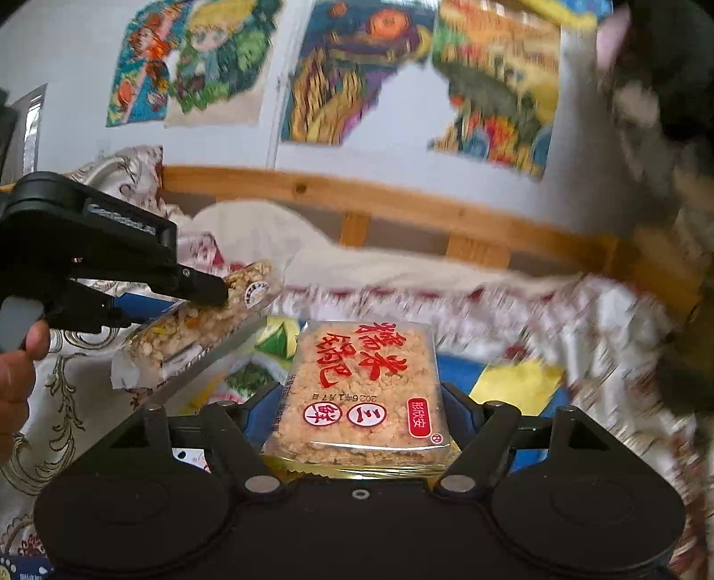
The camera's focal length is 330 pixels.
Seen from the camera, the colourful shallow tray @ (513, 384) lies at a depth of 12.8 inches.
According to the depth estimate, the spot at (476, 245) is 21.8 inches from the camera.
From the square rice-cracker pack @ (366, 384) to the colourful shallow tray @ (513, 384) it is 10.3 inches.
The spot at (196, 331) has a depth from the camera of 7.0 inches.
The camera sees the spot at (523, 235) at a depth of 21.0 inches.
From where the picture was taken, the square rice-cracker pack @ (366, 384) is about 5.0 inches away.
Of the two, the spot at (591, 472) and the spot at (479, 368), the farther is the spot at (479, 368).
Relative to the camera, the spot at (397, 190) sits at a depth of 21.5 inches.
